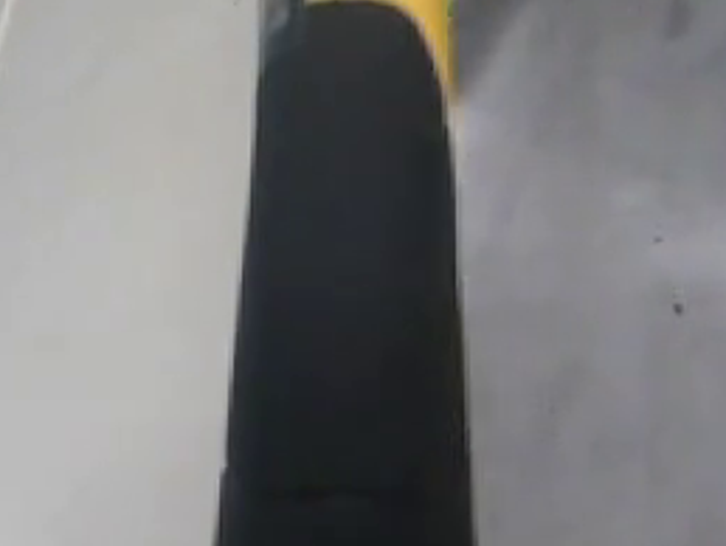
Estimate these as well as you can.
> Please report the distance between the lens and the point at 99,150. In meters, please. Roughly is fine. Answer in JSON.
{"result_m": 0.49}
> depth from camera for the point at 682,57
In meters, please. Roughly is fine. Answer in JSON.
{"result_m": 0.22}
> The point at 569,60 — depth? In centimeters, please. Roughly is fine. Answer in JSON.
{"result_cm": 24}
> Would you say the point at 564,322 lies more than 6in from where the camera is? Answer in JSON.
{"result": true}
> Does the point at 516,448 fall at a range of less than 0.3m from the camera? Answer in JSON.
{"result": true}
